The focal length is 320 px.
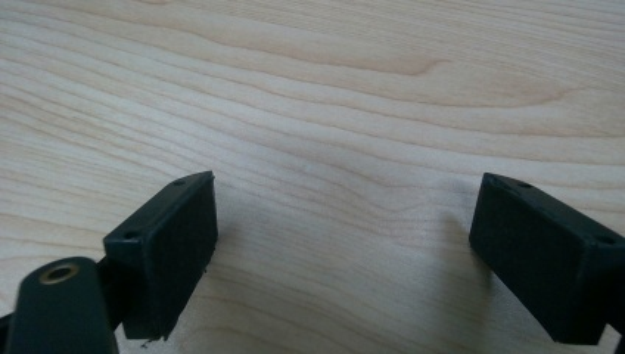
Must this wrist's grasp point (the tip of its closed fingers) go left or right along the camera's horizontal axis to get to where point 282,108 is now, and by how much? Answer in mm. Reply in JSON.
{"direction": "left", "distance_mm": 21}

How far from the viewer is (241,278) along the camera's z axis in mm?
98

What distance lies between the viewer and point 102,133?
123 mm

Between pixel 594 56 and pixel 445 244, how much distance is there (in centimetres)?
11.4

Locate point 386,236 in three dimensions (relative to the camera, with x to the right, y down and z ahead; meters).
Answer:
(0.024, 0.019, 0.103)

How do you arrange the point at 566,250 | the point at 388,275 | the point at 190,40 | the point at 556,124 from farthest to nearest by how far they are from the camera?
1. the point at 190,40
2. the point at 556,124
3. the point at 388,275
4. the point at 566,250

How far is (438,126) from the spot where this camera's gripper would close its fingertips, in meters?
0.050

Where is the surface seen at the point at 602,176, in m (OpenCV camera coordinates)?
(0.103, -0.001, 0.112)

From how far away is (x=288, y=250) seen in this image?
10.2cm

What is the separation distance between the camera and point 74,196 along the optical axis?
11.1cm

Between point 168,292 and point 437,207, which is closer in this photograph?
point 168,292

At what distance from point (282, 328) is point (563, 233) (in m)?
0.072

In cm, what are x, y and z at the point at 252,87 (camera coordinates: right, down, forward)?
(-2.4, -3.7, 13.2)

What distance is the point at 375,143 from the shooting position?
119mm

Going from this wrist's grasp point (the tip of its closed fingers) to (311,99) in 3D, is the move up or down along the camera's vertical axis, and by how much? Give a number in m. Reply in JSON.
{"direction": "up", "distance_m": 0.040}

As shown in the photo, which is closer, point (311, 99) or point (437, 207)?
point (437, 207)

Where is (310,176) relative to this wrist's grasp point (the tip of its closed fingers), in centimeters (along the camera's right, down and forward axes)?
(-0.9, -0.9, 0.1)

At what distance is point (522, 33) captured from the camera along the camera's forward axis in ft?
0.475

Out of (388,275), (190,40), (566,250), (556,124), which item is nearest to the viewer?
(566,250)

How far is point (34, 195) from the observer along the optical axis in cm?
11.2

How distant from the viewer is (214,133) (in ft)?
0.401

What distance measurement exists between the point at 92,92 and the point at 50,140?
0.026m

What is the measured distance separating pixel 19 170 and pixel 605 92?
0.228m

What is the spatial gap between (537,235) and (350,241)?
5.1 centimetres

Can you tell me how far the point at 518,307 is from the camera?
3.67 inches

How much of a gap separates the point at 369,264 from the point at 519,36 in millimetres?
128

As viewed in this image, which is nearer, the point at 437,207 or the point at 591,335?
the point at 591,335
